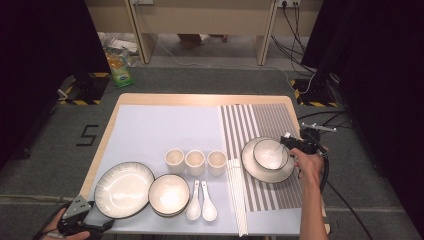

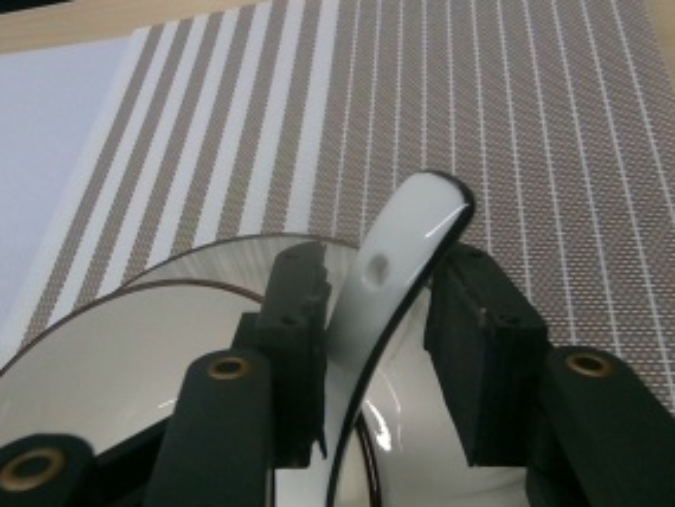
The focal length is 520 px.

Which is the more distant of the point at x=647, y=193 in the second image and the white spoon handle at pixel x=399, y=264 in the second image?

the point at x=647, y=193 in the second image

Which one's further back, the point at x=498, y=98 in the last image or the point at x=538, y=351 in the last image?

the point at x=498, y=98 in the last image

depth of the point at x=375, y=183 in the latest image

approx. 230mm

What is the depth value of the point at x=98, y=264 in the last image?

approx. 252mm

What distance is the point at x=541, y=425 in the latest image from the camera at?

approx. 72mm

